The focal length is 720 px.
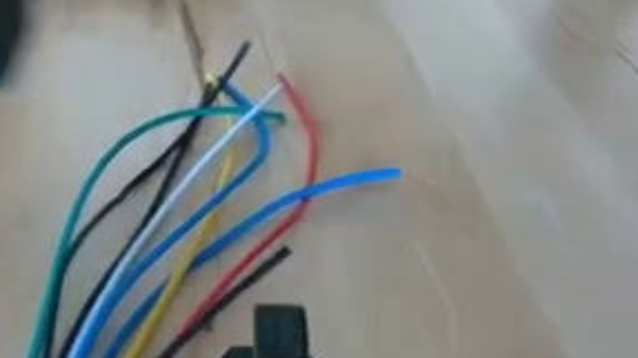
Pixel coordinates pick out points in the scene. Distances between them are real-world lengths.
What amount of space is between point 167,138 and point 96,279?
65mm

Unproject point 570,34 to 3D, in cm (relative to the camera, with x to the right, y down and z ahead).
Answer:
(9.5, -5.5, 30.6)

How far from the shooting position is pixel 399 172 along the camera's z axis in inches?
9.24

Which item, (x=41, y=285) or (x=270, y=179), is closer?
(x=41, y=285)

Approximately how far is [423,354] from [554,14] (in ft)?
0.613

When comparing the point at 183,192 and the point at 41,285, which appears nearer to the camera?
the point at 41,285

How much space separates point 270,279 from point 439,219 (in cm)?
5.5

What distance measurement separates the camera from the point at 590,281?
0.674ft

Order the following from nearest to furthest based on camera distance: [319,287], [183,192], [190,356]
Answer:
[190,356], [319,287], [183,192]

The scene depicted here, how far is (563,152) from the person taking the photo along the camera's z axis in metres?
0.248

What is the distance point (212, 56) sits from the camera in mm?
283

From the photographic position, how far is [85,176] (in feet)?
0.737

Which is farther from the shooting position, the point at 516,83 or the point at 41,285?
the point at 516,83

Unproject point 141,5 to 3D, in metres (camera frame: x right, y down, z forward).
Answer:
(-0.077, -0.075, 0.312)

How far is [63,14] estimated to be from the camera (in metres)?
0.304

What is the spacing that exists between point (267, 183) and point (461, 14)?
13.3 centimetres

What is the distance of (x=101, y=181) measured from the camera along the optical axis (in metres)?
0.223

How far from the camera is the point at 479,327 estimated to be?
190mm

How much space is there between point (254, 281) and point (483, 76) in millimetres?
131

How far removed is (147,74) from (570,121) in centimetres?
14.9

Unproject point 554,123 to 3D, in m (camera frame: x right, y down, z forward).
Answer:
(0.077, -0.018, 0.261)

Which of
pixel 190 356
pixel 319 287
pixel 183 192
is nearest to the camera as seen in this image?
pixel 190 356

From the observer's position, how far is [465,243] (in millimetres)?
213
